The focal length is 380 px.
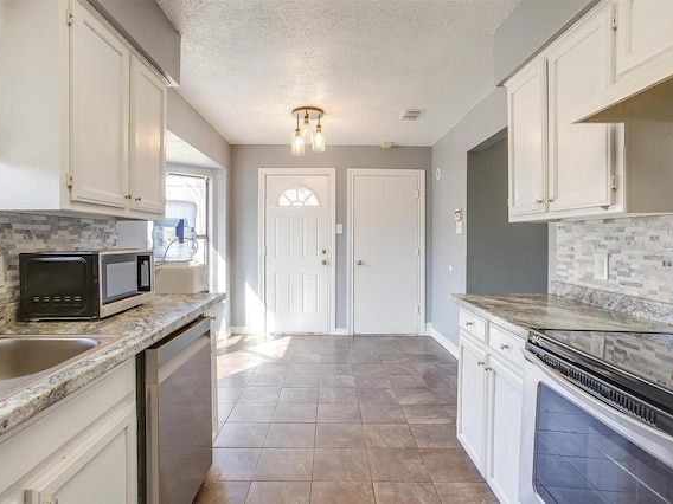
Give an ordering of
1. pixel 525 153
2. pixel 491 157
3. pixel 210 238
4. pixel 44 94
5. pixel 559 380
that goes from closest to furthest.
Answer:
pixel 559 380 < pixel 44 94 < pixel 525 153 < pixel 491 157 < pixel 210 238

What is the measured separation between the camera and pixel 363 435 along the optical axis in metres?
2.34

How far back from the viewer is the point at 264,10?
2.01m

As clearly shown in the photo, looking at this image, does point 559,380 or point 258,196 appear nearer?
point 559,380

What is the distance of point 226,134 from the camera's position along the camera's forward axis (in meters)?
4.29

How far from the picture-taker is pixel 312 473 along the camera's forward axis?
1975 mm

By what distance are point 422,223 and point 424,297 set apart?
950 mm

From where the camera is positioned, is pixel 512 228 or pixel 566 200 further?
pixel 512 228

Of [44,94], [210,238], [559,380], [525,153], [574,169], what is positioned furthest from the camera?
[210,238]

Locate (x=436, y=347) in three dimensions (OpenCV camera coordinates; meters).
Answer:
(1.14, 1.09, 4.26)

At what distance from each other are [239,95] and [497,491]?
3.19m

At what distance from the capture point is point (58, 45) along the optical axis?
1306 millimetres

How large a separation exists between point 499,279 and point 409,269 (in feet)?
4.13

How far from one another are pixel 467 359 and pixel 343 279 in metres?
2.83

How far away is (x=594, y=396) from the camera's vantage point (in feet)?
3.12

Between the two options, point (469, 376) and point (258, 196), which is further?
point (258, 196)

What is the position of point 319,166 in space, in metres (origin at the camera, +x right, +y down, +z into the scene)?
(-0.21, -1.08, 4.73)

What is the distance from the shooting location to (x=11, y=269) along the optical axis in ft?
4.83

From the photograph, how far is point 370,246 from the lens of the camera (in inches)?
186

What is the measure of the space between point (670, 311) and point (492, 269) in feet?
7.53

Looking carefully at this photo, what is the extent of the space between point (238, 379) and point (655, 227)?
9.95 feet

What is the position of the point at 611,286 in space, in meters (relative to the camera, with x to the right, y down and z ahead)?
(1.29, 0.16, 1.74)

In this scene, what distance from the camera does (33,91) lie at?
1316 mm
